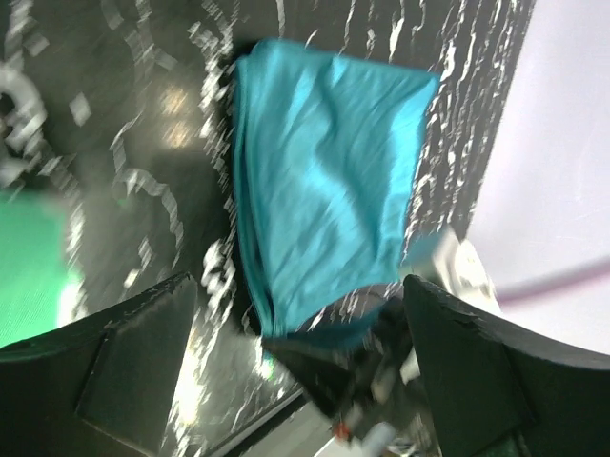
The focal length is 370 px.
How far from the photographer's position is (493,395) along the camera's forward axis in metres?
0.081

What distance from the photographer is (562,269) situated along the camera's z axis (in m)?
0.659

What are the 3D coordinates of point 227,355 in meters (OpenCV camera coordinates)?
(-0.065, 0.102, 0.305)

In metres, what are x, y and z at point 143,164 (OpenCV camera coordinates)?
(-0.087, -0.036, 0.197)

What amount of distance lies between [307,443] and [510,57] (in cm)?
62.5

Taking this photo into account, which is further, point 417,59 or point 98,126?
point 417,59

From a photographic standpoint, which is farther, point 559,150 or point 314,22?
point 559,150

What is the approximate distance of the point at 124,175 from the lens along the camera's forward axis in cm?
19.2

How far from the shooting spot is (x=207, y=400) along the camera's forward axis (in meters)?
0.305

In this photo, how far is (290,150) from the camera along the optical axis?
0.272 meters

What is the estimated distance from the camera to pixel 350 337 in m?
0.247

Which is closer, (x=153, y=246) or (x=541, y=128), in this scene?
(x=153, y=246)

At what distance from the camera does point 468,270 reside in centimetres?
19.8

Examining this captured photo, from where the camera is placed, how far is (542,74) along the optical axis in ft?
1.975

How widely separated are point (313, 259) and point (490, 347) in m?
0.265

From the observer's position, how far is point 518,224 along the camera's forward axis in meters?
0.684

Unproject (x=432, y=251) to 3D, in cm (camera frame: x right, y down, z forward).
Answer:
(6.6, 1.0, 19.4)

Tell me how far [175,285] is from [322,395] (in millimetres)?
188

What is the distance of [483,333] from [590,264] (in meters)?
0.703

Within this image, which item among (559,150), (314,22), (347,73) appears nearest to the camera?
(314,22)

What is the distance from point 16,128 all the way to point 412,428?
25.8cm

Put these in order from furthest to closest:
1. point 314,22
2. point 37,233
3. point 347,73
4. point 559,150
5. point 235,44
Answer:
point 559,150
point 347,73
point 314,22
point 235,44
point 37,233

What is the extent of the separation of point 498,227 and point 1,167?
0.745m
